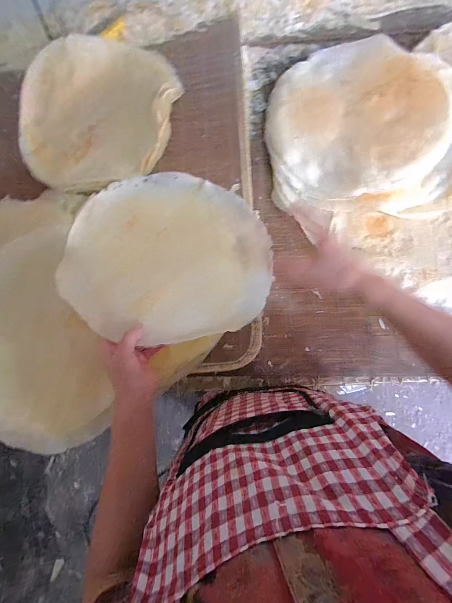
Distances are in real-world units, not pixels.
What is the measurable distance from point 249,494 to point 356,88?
2.381ft

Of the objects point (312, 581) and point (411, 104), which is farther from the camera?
point (411, 104)

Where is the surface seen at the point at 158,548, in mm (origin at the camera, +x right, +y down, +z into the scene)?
(-58, 213, 225)

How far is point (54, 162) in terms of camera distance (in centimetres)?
55.7

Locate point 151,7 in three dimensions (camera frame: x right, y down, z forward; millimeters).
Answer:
(-174, -685, 609)

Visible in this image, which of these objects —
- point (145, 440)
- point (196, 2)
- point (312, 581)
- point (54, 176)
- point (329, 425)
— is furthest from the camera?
point (196, 2)

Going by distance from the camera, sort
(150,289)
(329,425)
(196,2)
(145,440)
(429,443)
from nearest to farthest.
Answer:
(329,425) < (145,440) < (150,289) < (196,2) < (429,443)

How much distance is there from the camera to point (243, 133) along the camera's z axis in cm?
53.9

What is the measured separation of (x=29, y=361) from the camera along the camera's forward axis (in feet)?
1.533

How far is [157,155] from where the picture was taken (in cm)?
53.2

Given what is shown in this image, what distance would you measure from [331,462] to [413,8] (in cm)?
95.6

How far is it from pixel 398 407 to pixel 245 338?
1.141 metres

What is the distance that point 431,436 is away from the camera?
3.781ft

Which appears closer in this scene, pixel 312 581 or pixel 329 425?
pixel 312 581

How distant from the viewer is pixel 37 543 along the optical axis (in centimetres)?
127.8

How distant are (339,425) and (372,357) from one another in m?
0.245

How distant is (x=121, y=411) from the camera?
0.330 metres

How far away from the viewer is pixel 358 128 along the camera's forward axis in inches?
20.43

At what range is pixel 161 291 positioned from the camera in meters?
0.425

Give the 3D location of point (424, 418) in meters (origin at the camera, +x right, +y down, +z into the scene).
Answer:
(0.886, 0.525, 1.166)

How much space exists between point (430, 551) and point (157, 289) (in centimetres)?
39.4

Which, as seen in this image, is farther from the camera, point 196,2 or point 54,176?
point 196,2

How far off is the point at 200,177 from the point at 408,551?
1.864 ft
